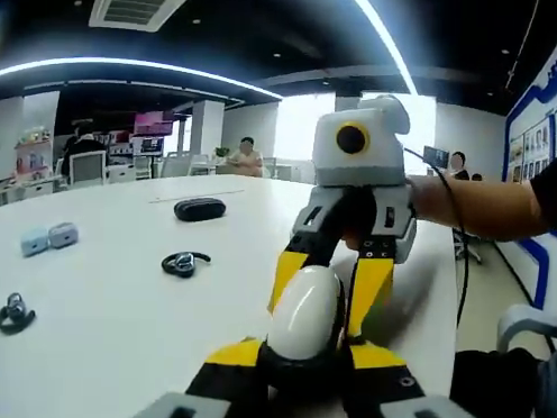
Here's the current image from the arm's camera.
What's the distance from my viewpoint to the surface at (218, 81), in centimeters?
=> 467.6
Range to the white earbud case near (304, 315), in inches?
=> 3.0
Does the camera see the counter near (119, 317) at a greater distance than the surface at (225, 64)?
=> no
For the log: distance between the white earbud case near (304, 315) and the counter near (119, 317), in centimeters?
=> 13.3
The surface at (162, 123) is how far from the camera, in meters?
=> 2.769
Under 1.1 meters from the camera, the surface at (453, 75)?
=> no
